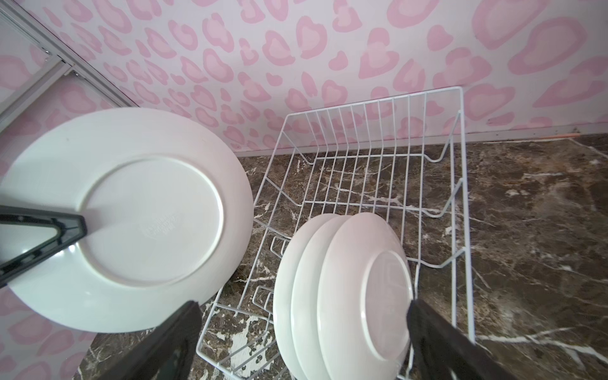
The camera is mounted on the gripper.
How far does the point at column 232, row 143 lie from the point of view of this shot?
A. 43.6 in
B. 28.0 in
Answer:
B
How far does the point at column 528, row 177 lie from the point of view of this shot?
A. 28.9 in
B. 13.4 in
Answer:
B
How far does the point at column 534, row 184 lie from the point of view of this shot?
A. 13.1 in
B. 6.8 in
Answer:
A
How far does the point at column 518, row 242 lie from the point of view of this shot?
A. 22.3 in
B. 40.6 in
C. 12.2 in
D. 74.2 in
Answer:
C
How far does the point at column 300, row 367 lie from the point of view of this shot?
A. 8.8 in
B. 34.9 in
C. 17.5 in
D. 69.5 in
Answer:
A
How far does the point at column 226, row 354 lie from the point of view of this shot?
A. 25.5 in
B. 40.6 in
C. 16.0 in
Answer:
C
